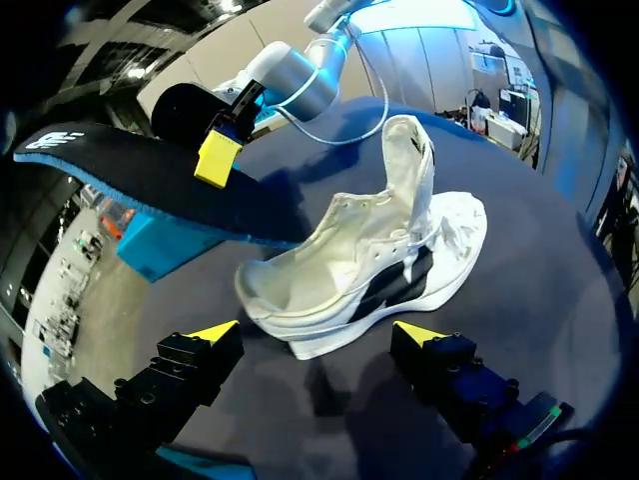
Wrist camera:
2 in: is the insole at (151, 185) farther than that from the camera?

Yes

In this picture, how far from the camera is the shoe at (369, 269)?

5.7 in

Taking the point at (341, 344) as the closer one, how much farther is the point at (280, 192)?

10.1 in

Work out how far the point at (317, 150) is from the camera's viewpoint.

21.3 in

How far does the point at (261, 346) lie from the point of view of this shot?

9.5 in

